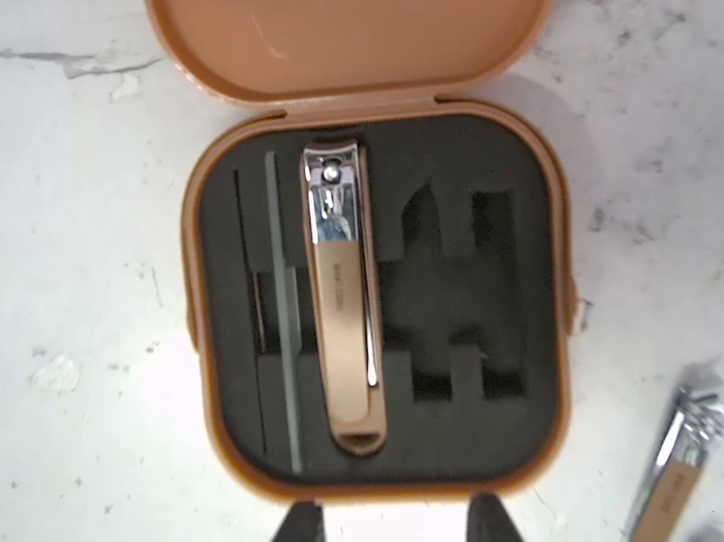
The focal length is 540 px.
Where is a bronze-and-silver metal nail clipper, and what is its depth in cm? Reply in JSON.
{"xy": [698, 414], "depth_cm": 15.6}
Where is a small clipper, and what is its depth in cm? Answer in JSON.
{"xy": [344, 272], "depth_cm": 15.0}
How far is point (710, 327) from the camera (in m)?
0.16
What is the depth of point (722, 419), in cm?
15.6
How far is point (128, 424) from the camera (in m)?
0.18
